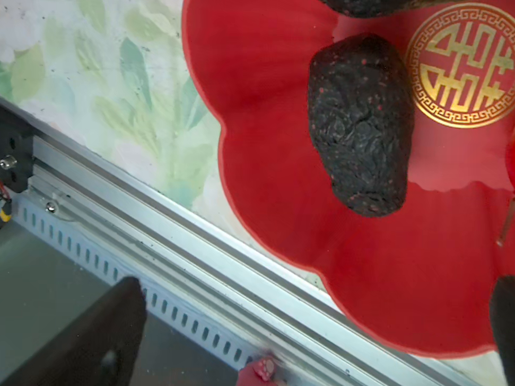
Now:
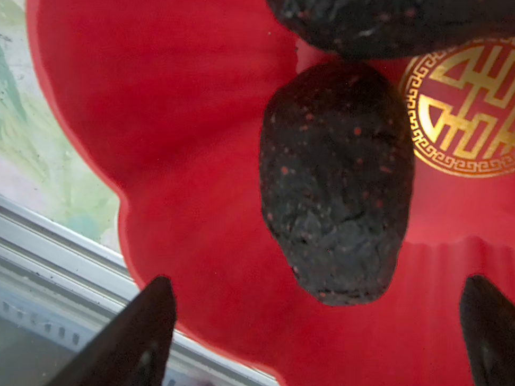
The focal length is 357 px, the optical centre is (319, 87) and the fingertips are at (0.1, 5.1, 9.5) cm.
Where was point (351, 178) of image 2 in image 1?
[361, 90]
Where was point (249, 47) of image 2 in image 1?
[303, 36]
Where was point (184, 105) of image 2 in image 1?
[265, 70]
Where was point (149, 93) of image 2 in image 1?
[243, 61]
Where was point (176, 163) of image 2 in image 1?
[258, 108]
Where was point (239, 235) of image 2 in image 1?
[296, 171]
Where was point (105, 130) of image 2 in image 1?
[218, 81]
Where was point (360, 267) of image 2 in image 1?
[373, 163]
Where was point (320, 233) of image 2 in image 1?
[345, 133]
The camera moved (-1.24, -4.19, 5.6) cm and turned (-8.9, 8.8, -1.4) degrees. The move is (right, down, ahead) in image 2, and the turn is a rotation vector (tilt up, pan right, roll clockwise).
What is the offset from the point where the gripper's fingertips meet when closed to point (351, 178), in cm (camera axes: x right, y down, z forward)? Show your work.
Same point in image 1: (361, 90)
Lens distortion: small
Without the rotation = (361, 90) rotated by (8.9, -8.8, 1.4) degrees = (307, 35)
Shift in y = 35 - 178 = -143 px
Pixels from centre = 35 - 87 = -52 px
Depth = (focal length * move down - pixels from centre * move ahead) / shift = (357 * (-4.19) - (-52) * 5.6) / (-143) = (-1495.83 - (-291.2)) / (-143) = -1204.63 / (-143) = 8.4 cm
Right of the camera: about 0.8 cm
Down from the camera: about 2.0 cm
Offset = (right, down, depth) - fingertips = (0.8, 2.0, 8.4) - (0.1, 5.1, 9.5) = (0.7, -3.1, -1.1) cm
Between the fingers? no
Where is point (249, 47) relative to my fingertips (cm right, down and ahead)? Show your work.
Same point in image 1: (303, 36)
Lens distortion: small
Without the rotation = (303, 36) rotated by (8.9, -8.8, 1.4) degrees = (248, -25)
Shift in y = -25 - 47 = -72 px
Pixels from centre = -25 - 87 = -112 px
Depth = (focal length * move down - pixels from centre * move ahead) / shift = (357 * (-4.19) - (-112) * 5.6) / (-72) = (-1495.83 - (-627.2)) / (-72) = -868.63 / (-72) = 12.1 cm
Right of the camera = (x - centre x) * depth / focal length = (249 - 319) * 12.1 / 357 = -2.4 cm
Down from the camera = (y - centre y) * depth / focal length = (47 - 87) * 12.1 / 357 = -1.4 cm
Offset = (right, down, depth) - fingertips = (-2.4, -1.4, 12.1) - (0.1, 5.1, 9.5) = (-2.5, -6.5, 2.6) cm
Between the fingers? no
